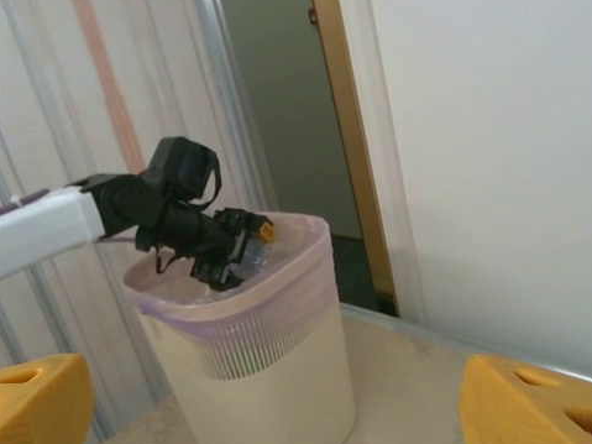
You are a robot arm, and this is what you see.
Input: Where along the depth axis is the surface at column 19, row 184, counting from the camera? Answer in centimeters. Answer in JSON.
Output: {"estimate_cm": 73.3}
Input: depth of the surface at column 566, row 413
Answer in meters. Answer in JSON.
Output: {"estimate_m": 0.071}
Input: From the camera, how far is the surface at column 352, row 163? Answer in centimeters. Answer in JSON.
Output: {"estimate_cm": 95.4}
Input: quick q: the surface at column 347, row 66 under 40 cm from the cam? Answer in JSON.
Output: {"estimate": false}
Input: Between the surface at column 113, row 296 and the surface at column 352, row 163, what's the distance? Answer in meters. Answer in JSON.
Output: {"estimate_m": 0.511}
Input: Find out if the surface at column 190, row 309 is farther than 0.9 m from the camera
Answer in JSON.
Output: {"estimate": false}
